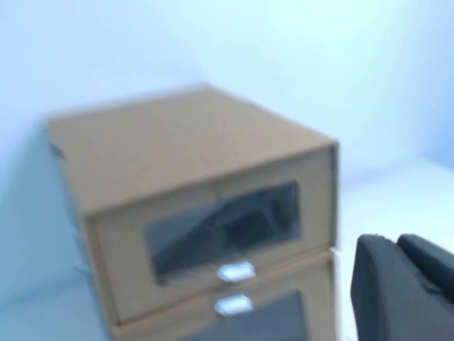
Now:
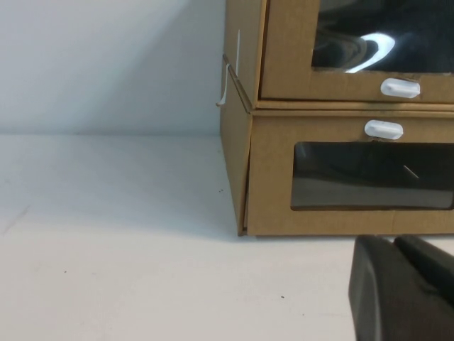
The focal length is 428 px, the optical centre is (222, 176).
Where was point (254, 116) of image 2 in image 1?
[115, 339]
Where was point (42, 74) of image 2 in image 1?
out of view
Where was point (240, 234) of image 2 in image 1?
out of view
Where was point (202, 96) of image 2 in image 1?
[65, 244]
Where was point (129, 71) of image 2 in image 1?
out of view
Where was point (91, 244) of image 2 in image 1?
out of view
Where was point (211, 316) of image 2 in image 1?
out of view
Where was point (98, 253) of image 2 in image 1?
out of view
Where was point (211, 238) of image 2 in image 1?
out of view
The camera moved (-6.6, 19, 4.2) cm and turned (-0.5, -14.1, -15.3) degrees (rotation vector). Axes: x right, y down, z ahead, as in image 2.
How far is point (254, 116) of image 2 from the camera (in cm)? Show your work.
Same point in image 1: (115, 339)
Lens distortion: small
Without the rotation = (115, 339) rotated by (0.5, 14.1, 15.3) degrees = (185, 309)
Shift in y = 309 − 116 = 193 px
Pixels from centre = 309 − 176 = 133 px
Depth = (focal length × move down − pixels from centre × move ahead) ÷ shift = (428 × 19 − 133 × 4.2) ÷ 193 = (8132 − 558.6) ÷ 193 = 7573.4 ÷ 193 = 39.2 cm
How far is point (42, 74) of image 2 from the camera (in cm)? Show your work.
Same point in image 1: out of view, so can't triangulate
Estimated depth ≈ 66.6 cm
